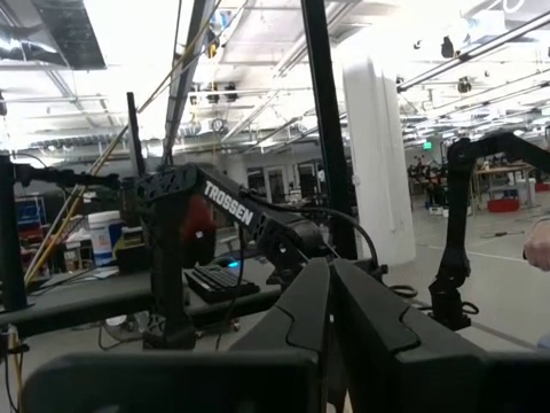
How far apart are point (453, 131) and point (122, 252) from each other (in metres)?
4.79

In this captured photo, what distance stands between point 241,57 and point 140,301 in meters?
3.82

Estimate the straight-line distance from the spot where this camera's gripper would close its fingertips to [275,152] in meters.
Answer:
5.08

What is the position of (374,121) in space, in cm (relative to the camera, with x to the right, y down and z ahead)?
(96.4, -82.6, 354.6)

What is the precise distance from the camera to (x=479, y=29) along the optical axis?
149.89 inches

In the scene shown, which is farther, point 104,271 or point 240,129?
point 240,129

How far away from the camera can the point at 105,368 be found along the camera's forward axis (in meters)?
0.04

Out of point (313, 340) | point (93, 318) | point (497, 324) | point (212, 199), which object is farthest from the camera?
point (497, 324)

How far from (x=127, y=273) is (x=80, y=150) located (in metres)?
4.01

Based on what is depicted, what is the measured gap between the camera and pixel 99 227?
150.5 centimetres

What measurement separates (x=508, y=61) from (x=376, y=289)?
5.90 metres

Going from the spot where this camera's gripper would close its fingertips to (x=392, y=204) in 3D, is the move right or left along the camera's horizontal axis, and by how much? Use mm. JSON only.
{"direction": "right", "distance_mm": 1121}

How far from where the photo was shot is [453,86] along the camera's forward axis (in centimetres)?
485.4

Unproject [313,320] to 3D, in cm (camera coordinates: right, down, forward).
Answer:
(0.7, 2.1, 6.7)

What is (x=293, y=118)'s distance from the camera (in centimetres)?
505.2

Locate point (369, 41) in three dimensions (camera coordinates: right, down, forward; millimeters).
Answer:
(912, -1580, 3518)

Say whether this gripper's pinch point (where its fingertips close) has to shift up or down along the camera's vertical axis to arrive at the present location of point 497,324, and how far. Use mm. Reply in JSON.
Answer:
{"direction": "down", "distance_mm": 852}

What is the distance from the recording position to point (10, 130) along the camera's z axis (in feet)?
14.79

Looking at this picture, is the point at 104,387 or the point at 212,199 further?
the point at 212,199

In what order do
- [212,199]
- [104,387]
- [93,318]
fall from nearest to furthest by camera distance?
[104,387] → [212,199] → [93,318]

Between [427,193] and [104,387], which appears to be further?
[427,193]

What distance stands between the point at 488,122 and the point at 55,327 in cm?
541.8

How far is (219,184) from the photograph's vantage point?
0.54 metres

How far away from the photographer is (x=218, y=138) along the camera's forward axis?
16.800 ft

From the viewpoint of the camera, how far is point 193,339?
2.079ft

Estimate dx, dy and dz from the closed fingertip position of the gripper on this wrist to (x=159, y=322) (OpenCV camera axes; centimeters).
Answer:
(-20.0, 16.6, 49.4)

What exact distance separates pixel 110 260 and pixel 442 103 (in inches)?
187.61
